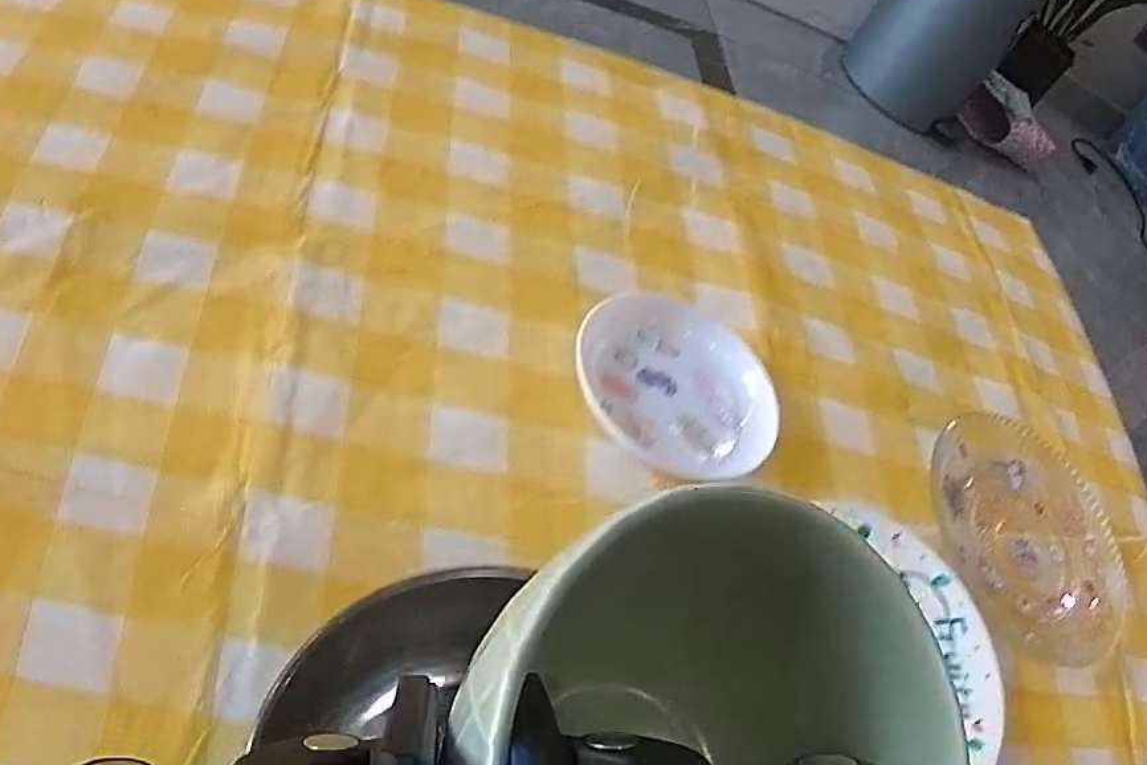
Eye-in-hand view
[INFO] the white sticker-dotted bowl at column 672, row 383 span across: 9.3 centimetres
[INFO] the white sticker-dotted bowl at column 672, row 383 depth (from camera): 40.8 centimetres
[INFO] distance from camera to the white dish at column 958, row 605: 38.6 centimetres
